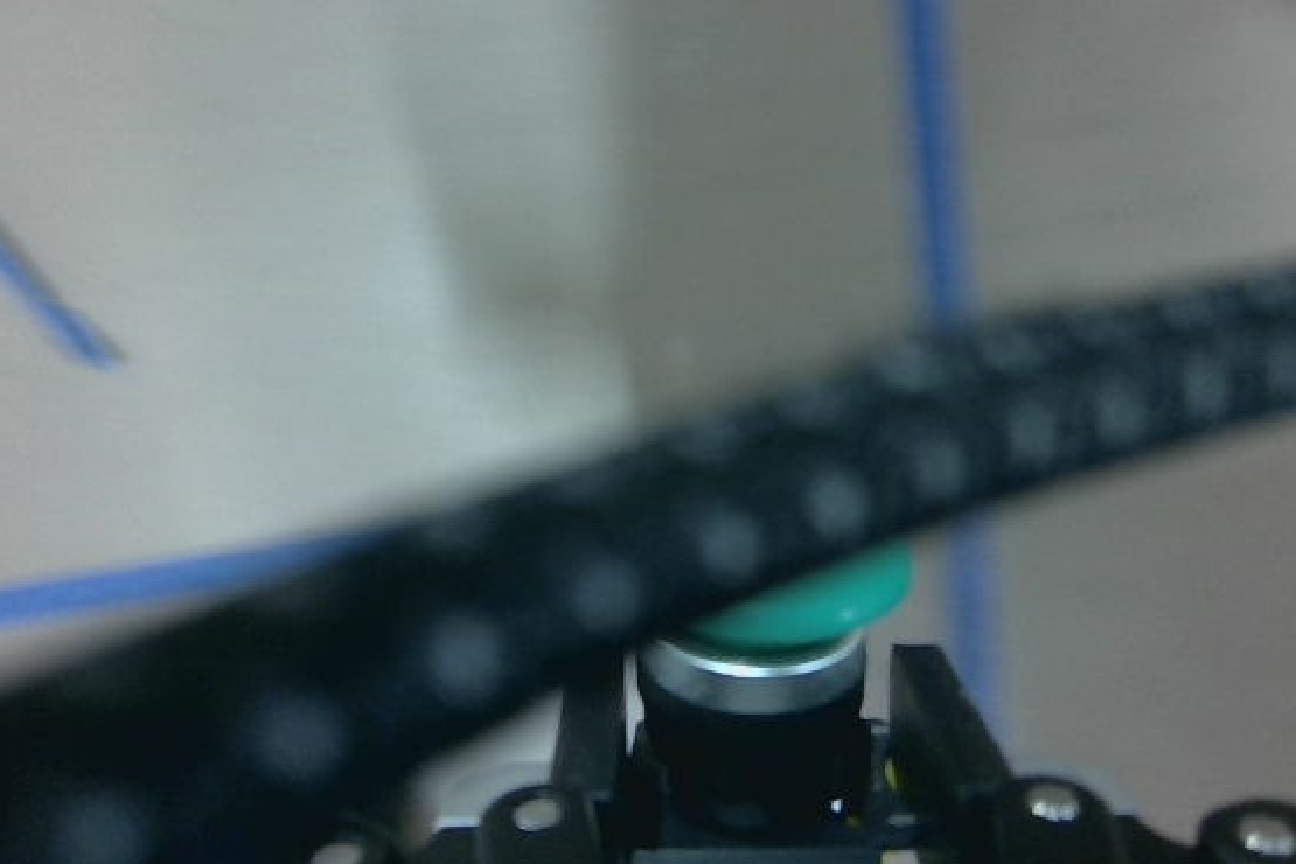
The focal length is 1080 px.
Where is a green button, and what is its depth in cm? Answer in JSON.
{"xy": [848, 596], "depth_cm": 12.4}
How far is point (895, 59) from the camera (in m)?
0.233
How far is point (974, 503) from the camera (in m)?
0.143
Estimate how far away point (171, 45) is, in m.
0.225
